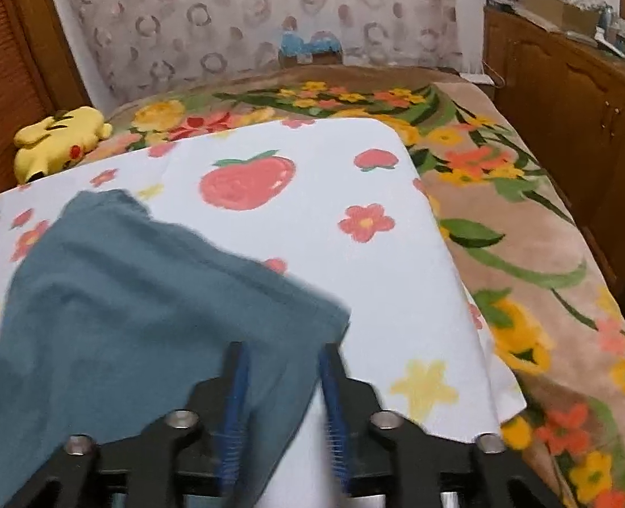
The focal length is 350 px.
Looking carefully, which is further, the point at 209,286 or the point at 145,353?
the point at 209,286

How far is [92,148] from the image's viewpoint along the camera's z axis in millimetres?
994

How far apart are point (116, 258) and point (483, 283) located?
0.49m

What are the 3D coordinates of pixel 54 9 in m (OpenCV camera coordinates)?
(-1.455, -1.474, 1.293)

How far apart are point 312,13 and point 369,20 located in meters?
0.30

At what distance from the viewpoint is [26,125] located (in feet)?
2.88

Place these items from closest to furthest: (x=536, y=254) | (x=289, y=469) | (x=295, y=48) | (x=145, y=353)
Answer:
(x=289, y=469) < (x=145, y=353) < (x=536, y=254) < (x=295, y=48)

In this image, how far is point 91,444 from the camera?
6.2cm

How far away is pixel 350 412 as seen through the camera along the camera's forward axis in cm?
8.5

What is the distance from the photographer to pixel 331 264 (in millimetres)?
235

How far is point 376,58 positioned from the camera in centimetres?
173.5

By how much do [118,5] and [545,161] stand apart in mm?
2367

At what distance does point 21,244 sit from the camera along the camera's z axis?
0.29 m

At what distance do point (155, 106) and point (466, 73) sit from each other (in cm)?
164.2

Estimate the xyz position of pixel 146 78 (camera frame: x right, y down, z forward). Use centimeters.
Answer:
(-98.2, -108.4, 181.7)

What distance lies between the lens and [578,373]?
1.191ft

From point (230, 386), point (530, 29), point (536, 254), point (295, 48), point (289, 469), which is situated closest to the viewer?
point (230, 386)

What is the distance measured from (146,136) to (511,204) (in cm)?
106.3

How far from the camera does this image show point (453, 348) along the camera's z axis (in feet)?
0.60

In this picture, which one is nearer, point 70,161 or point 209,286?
point 209,286

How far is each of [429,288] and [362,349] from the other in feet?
0.19

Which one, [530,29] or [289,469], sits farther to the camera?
[530,29]

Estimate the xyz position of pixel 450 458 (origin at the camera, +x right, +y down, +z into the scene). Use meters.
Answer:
(0.033, 0.046, 0.067)
